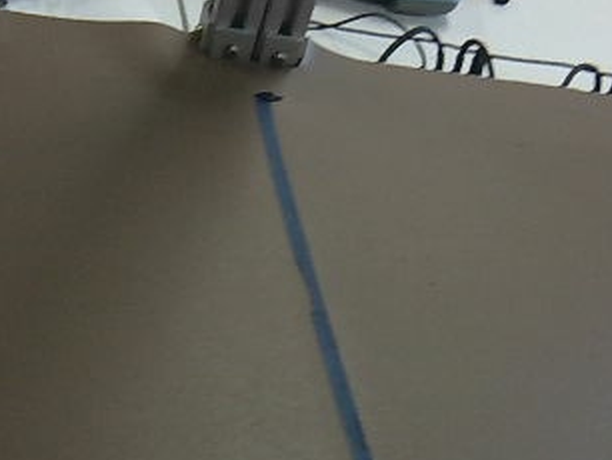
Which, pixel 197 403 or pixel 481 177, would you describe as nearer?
pixel 197 403

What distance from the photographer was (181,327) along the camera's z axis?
0.45m

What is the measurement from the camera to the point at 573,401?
490mm

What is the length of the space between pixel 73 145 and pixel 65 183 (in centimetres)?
3.2

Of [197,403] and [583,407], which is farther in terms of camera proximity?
[583,407]

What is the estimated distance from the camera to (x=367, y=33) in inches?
35.25

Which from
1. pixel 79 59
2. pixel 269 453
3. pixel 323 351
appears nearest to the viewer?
pixel 269 453

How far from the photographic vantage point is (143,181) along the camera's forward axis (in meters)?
0.52

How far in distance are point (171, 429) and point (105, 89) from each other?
9.46 inches

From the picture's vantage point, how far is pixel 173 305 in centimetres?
45.7

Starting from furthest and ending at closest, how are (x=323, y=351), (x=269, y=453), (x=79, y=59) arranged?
(x=79, y=59)
(x=323, y=351)
(x=269, y=453)

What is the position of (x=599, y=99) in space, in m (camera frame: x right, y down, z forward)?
(0.224, -0.099, 0.732)

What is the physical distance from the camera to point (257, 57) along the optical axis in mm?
615

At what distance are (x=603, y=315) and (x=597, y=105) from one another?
0.23 metres

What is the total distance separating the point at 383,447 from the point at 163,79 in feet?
0.91

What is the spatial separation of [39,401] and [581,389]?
0.928 feet

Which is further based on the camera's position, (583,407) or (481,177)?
(481,177)

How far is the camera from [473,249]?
556 millimetres

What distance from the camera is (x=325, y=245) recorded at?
52.1 centimetres

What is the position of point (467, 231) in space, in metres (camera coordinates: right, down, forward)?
(0.097, 0.001, 0.567)

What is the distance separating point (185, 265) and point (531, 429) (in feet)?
0.64

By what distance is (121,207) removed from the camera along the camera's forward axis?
19.48 inches

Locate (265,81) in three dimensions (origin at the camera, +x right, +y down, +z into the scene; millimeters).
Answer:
(-27, -96, 615)
